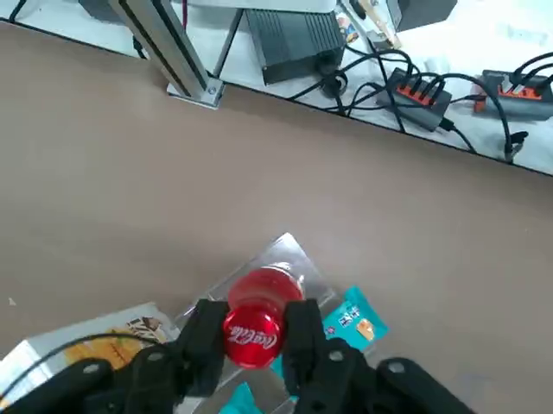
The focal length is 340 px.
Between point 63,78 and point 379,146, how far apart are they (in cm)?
50.9

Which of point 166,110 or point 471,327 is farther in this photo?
point 166,110

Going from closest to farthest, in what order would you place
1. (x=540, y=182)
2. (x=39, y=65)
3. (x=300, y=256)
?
1. (x=300, y=256)
2. (x=540, y=182)
3. (x=39, y=65)

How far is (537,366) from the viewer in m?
0.438

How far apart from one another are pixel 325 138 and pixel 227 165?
15.0 cm

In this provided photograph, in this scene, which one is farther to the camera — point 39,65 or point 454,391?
point 39,65

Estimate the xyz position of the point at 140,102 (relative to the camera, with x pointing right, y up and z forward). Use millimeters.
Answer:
(-216, 169, 518)

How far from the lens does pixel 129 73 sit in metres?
0.526

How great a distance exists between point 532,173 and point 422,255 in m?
0.198

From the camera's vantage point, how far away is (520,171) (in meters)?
0.472

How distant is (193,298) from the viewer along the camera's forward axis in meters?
0.475

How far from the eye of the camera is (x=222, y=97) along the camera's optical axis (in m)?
0.512

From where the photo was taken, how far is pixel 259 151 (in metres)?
0.497

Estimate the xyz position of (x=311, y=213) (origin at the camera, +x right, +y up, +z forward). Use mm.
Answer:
(46, -4, 481)

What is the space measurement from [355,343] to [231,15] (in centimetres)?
51.7

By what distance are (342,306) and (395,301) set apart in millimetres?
155

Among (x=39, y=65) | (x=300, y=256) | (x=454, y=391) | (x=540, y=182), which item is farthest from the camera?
(x=39, y=65)

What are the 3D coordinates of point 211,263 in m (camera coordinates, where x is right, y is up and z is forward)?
(-0.098, -0.076, 0.480)

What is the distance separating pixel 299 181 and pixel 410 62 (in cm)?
22.6

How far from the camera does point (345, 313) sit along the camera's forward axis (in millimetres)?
338

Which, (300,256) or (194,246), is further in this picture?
(194,246)

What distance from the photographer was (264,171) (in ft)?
1.618

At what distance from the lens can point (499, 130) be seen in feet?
1.583
